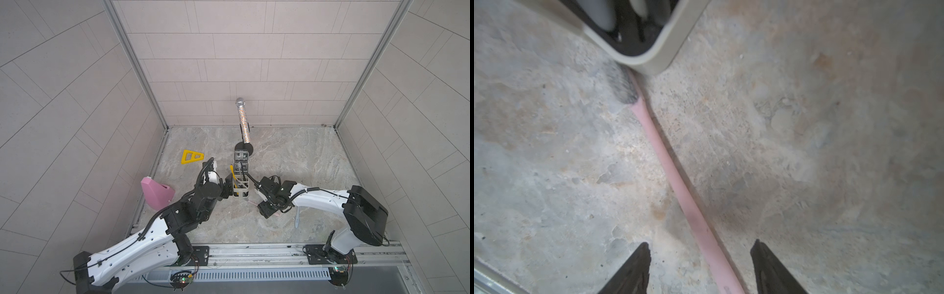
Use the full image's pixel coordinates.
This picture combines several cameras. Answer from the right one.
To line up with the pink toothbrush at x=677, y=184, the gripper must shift left.
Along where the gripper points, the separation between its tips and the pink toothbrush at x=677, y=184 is 2.6 cm.
